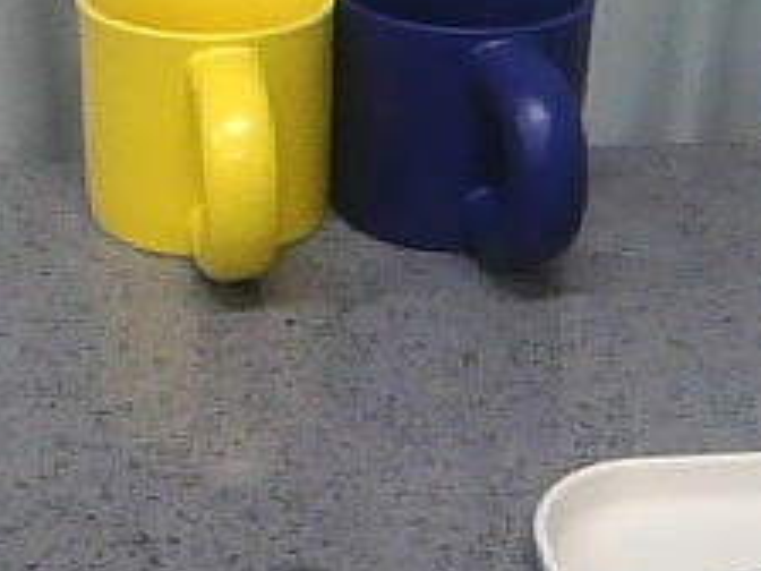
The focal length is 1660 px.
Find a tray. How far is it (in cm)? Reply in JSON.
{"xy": [687, 565], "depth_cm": 42.2}
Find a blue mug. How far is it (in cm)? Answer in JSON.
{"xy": [460, 45], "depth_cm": 53.7}
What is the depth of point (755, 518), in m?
0.44
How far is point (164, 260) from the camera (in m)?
0.58
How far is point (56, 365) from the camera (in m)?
0.51
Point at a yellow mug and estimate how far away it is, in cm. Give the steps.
Pixel: (205, 49)
Edges: (86, 118), (327, 118)
Span in pixels = 327 - 86 = 241 px
Real span ~ 8.3 cm
Depth = focal length * real span / span in pixels = 1660 * 8.3 / 241 = 57.2 cm
